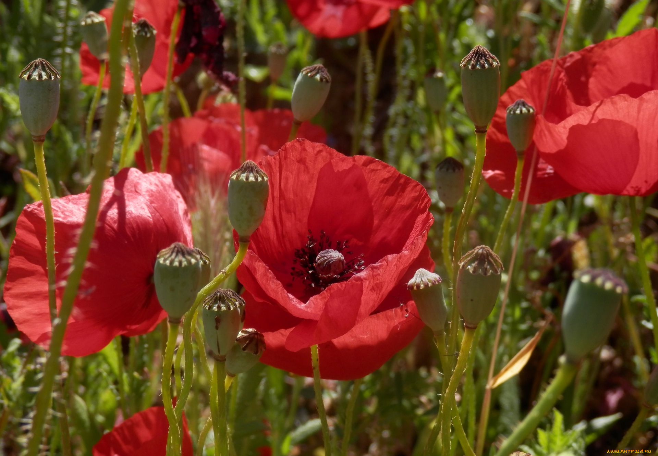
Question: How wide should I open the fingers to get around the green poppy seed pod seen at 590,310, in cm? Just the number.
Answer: 1.0

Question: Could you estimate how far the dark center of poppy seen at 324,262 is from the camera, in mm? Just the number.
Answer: 260

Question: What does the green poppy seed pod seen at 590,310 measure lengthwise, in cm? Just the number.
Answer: 1.9

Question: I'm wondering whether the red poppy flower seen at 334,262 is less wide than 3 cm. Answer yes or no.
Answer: no

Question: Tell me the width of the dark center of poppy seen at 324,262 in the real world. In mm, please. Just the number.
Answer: 19

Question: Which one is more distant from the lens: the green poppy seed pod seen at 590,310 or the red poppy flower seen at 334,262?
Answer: red poppy flower

